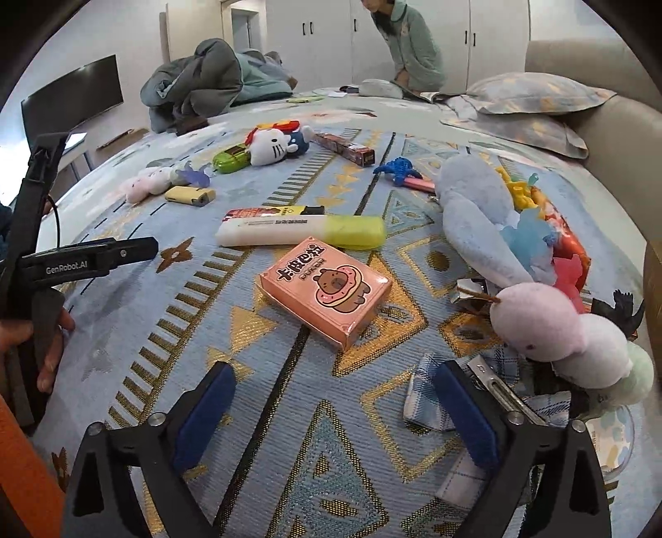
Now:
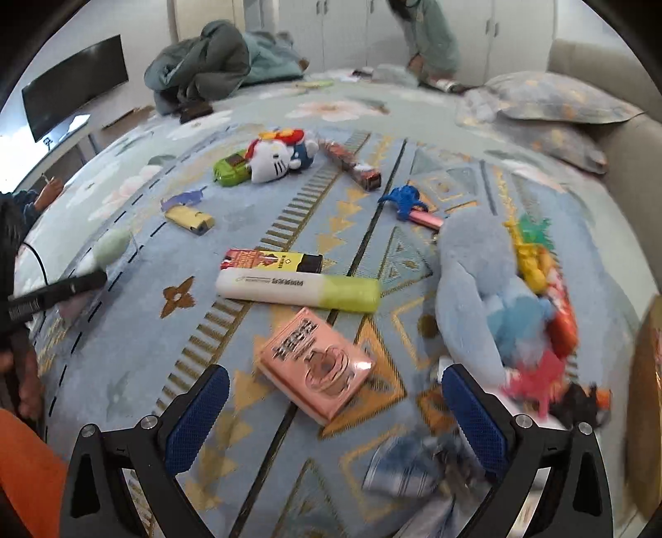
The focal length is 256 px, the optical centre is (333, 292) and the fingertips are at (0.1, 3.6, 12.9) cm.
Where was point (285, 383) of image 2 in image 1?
[291, 305]
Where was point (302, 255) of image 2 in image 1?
[304, 207]
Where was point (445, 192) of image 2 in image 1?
[436, 168]
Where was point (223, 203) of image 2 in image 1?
[223, 183]
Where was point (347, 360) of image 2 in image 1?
[360, 276]
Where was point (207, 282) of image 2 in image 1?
[207, 240]
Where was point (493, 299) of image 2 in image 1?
[499, 225]
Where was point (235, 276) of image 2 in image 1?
[237, 223]
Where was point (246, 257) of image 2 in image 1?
[248, 212]
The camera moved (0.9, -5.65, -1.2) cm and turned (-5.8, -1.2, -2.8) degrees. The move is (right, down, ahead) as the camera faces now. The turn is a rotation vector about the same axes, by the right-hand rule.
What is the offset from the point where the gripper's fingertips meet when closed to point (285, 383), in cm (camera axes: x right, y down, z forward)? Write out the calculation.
Match in image 1: (291, 305)
Lens distortion: small
With the camera's turn undone = (291, 305) rotated by (5.8, 1.2, 2.8) degrees = (297, 277)
Parallax in y = 277 - 383 = -106 px
Pixels from centre = 277 - 292 = -15 px
Depth = (focal length × move down - pixels from centre × move ahead) / parallax = (256 × (-5.65) - (-15) × (-1.2)) / (-106) = (-1446.4 - 18) / (-106) = -1464.4 / (-106) = 13.8 cm
Right of the camera ≈ -2.8 cm
Down from the camera ≈ 5.2 cm
From the fingertips = (right, down, depth) - fingertips = (-2.8, 5.2, 13.8) - (0.1, 3.6, 12.9) = (-2.9, 1.6, 0.9) cm
If I closed now, would that point be between the fingertips? maybe
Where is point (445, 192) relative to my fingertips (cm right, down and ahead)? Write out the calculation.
Match in image 1: (436, 168)
Lens distortion: too large to triangulate
Estimated depth ≈ 26.3 cm
Right of the camera ≈ 13.1 cm
Down from the camera ≈ -11.7 cm
From the fingertips = (right, down, depth) - fingertips = (13.1, -11.7, 26.3) - (0.1, 3.6, 12.9) = (13.0, -15.3, 13.4) cm
If I closed now, would that point be between the fingertips? no
